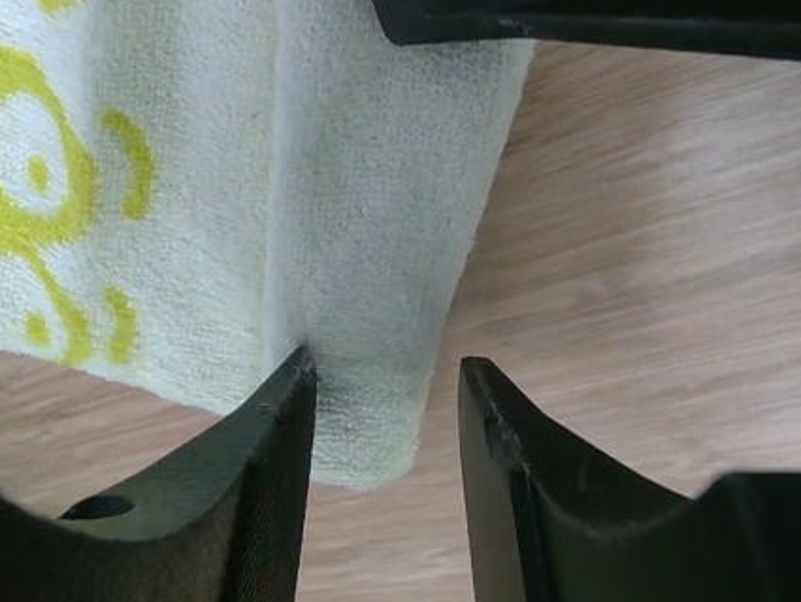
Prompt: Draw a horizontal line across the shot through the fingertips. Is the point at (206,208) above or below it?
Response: above

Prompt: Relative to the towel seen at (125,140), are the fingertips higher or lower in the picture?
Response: lower

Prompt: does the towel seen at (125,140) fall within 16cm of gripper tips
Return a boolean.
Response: true

